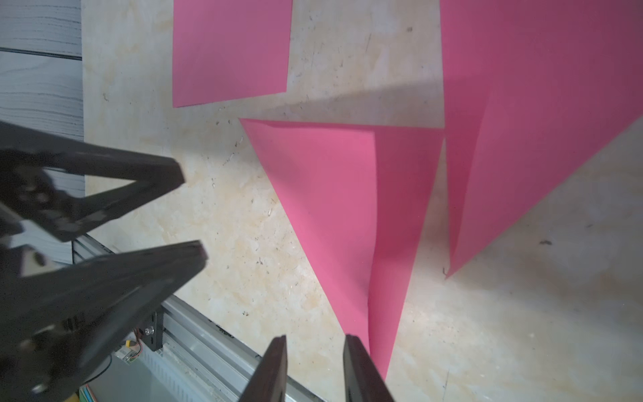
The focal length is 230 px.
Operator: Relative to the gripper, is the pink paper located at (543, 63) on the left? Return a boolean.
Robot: False
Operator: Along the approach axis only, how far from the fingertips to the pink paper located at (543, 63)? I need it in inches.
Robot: 2.9 inches
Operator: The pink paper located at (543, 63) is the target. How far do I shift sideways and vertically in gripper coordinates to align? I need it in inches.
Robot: 4.5 inches right / 4.0 inches up
